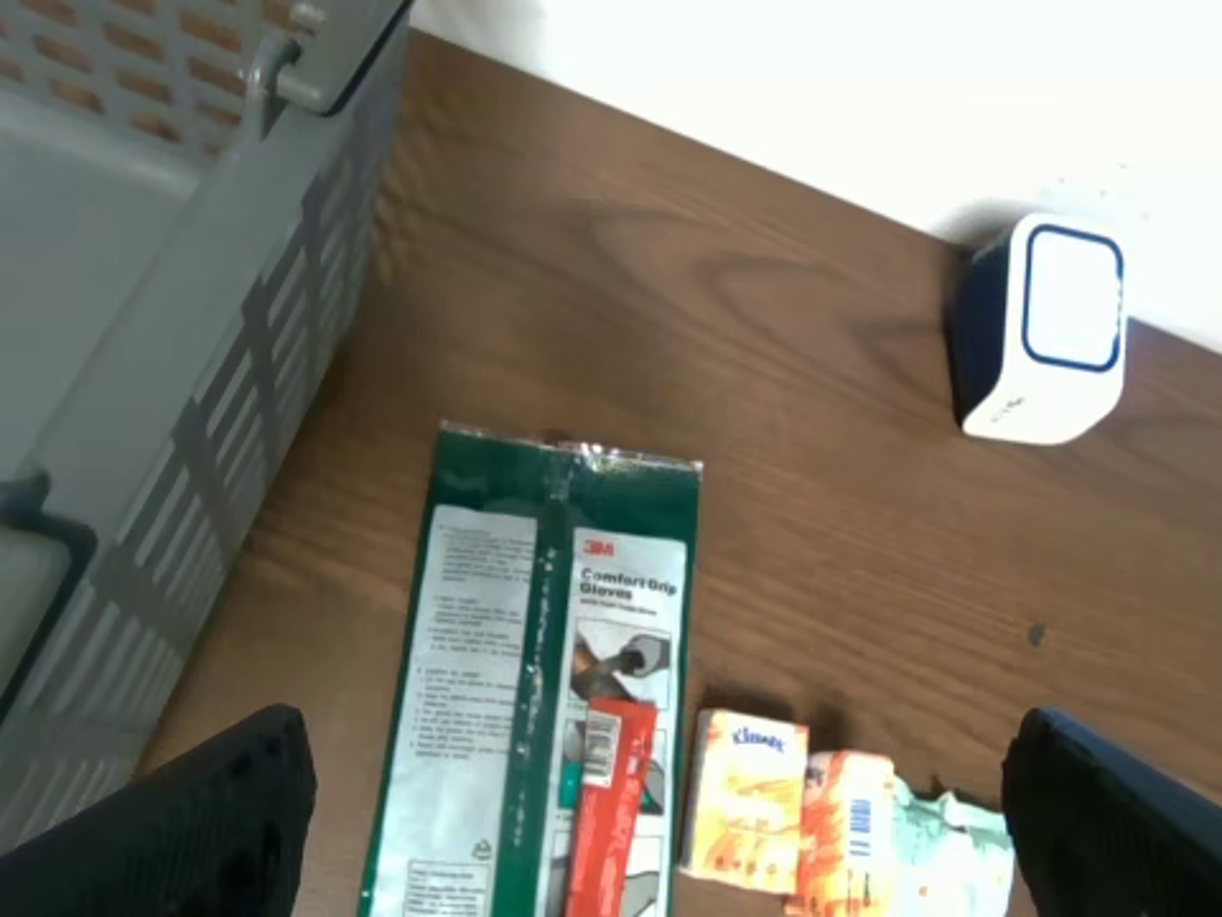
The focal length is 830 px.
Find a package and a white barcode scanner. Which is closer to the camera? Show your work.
Package: pixel (558, 531), depth: about 42.2 cm
White barcode scanner: pixel (1034, 309), depth: about 48.7 cm
Comparison: 42.2 < 48.7
Closer to the camera: package
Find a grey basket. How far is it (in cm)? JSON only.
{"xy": [105, 154], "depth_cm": 40.8}
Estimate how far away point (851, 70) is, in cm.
48.6
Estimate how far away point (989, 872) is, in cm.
40.6
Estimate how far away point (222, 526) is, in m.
0.282
